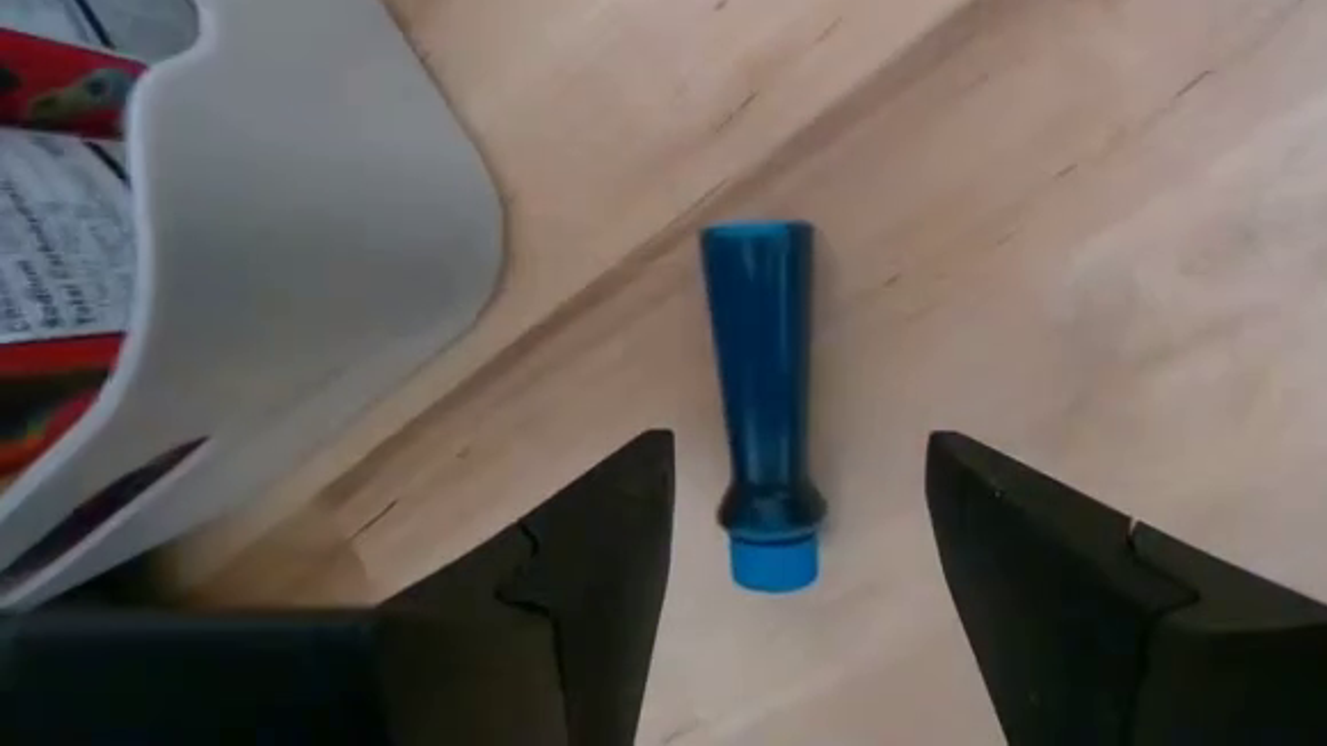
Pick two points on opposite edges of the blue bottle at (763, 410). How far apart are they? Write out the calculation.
Physical span: about 6.7 cm
Edge pixels: (756, 220), (771, 593)
Apparent span = sqrt((771 - 756)^2 + (593 - 220)^2) = 373 px
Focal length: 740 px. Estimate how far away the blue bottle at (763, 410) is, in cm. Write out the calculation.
Distance from the camera = focal length * physical span / apparent span = 740 * 6.7 / 373 = 13.3 cm
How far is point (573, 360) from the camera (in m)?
0.15
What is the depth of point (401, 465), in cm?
16.8
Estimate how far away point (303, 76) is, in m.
0.11
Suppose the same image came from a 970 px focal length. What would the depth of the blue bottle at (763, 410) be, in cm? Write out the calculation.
Distance from the camera = focal length * physical span / apparent span = 970 * 6.7 / 373 = 17.4 cm
